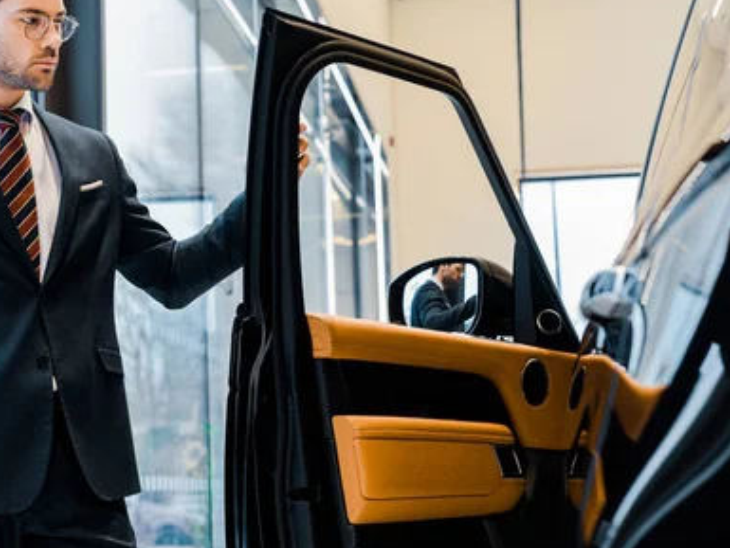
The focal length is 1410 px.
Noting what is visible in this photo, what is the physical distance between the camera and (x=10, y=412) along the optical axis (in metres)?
1.68

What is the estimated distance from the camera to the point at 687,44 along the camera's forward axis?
140cm

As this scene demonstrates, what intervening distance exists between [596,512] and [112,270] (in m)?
0.96

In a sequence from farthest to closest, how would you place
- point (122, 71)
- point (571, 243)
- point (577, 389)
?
1. point (571, 243)
2. point (122, 71)
3. point (577, 389)

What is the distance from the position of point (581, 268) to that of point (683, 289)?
8.39m

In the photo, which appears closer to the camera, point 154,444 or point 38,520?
point 38,520

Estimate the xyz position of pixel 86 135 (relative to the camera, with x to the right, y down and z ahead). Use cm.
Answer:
(-39, -19, 195)

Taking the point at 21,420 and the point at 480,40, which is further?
the point at 480,40

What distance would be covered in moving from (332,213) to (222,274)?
15.9 ft

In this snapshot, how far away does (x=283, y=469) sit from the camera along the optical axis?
1.65 metres

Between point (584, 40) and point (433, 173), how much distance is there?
1350 millimetres

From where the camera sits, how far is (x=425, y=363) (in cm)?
178

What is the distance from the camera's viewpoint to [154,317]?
11.6 feet

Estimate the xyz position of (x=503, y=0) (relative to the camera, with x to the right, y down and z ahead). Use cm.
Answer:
(94, -185, 956)

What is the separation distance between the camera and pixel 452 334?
5.99 feet

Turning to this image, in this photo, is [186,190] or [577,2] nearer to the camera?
[186,190]

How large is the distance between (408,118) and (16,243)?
25.8 feet

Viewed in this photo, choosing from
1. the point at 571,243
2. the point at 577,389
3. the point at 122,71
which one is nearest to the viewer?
the point at 577,389

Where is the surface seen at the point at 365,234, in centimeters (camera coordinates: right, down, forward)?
(0, -23, 810)

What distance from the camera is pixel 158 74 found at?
12.3ft

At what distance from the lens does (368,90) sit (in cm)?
796

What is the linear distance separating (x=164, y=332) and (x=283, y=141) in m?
2.03

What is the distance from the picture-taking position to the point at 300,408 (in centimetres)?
163
